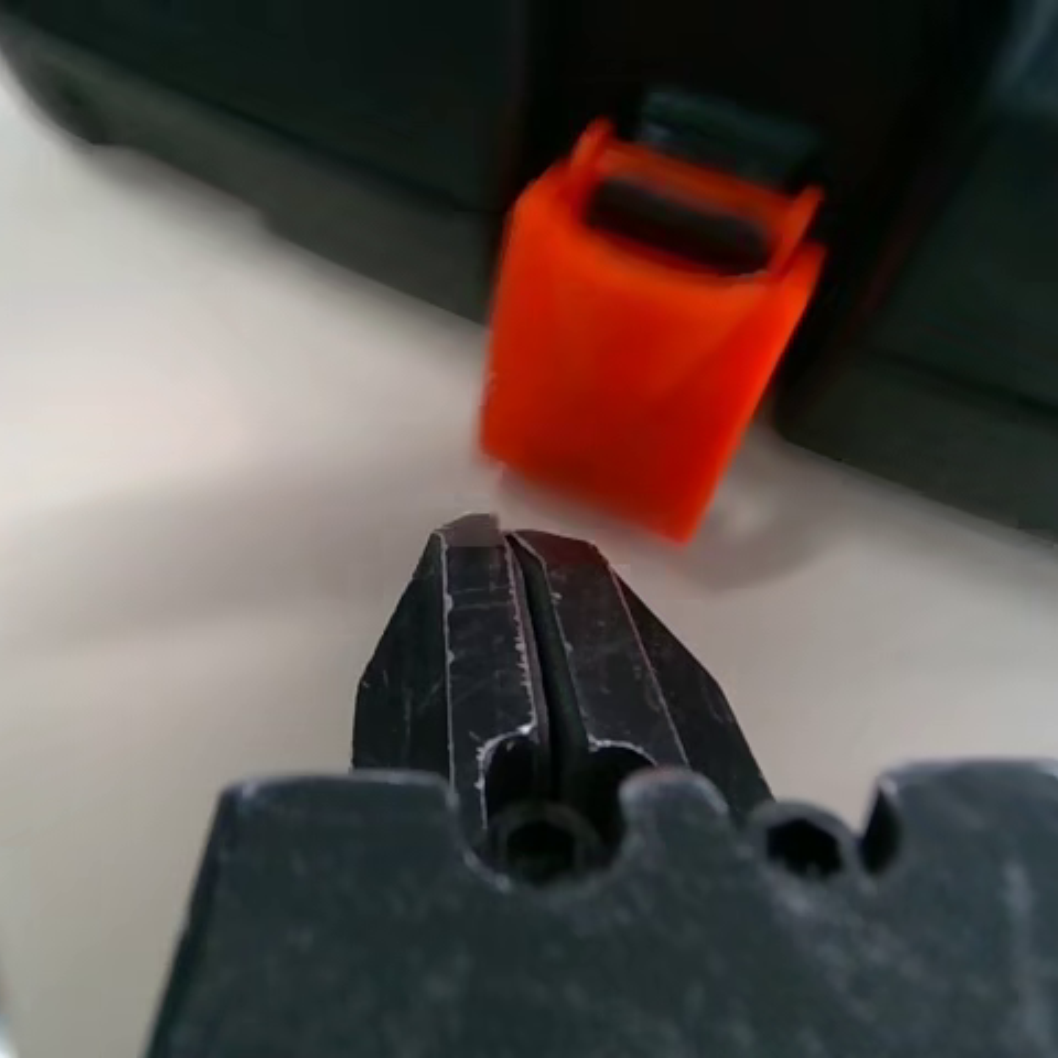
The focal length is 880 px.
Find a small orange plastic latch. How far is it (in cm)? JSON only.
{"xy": [649, 331], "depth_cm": 7.9}
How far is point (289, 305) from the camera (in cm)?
12.8
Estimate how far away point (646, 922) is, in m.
0.049
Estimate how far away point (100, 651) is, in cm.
10.9
